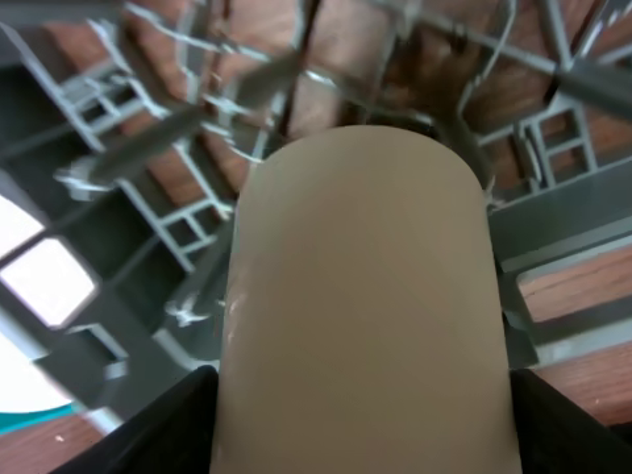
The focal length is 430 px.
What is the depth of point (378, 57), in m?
0.187
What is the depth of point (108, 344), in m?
0.172
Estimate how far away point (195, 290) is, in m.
0.145
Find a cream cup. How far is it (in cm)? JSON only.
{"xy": [360, 303], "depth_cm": 7.8}
